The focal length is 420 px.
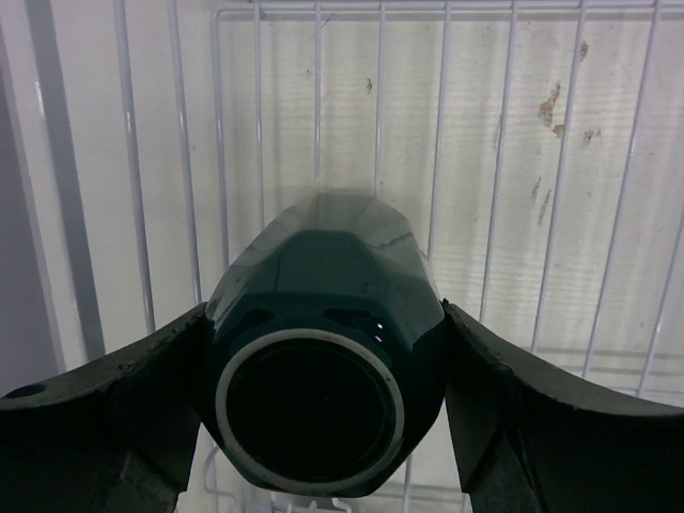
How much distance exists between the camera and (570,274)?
0.237 metres

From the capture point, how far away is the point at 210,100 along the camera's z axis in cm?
22.7

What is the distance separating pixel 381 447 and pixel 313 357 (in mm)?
30

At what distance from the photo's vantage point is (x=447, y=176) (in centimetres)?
22.8

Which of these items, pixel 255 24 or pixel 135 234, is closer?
pixel 255 24

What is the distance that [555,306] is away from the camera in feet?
0.800

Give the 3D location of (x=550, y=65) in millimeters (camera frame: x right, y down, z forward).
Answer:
(102, -98, 208)

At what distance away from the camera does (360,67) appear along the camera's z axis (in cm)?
21.5

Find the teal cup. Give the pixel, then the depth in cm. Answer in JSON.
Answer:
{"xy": [322, 258], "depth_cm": 11.8}

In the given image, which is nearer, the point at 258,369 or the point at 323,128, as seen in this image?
the point at 258,369

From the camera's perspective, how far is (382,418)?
10.4 centimetres

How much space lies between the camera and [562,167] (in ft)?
0.719

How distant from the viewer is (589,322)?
245mm

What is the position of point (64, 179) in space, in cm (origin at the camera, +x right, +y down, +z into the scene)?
(-17.1, -4.9, 24.8)

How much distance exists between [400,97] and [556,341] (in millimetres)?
169

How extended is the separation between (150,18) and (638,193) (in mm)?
276

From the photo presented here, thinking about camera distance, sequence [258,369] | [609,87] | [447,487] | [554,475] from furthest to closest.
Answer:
[447,487] → [609,87] → [258,369] → [554,475]

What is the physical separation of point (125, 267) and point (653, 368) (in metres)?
0.332

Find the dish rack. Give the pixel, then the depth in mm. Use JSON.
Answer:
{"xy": [513, 160], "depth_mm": 222}
